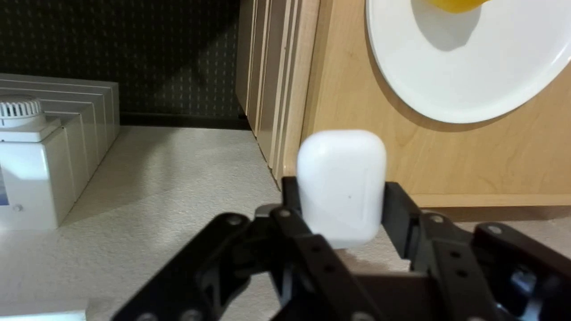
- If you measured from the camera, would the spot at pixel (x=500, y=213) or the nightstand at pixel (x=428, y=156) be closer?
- the nightstand at pixel (x=428, y=156)
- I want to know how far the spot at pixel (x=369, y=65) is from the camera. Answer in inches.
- about 13.5 inches
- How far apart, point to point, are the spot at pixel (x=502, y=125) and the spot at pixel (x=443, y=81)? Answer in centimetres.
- about 11.7 centimetres
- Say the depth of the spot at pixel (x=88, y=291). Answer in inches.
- about 14.8 inches
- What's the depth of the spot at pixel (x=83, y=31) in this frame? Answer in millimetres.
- about 910 millimetres
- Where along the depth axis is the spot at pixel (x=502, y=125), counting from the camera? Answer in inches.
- about 16.1 inches
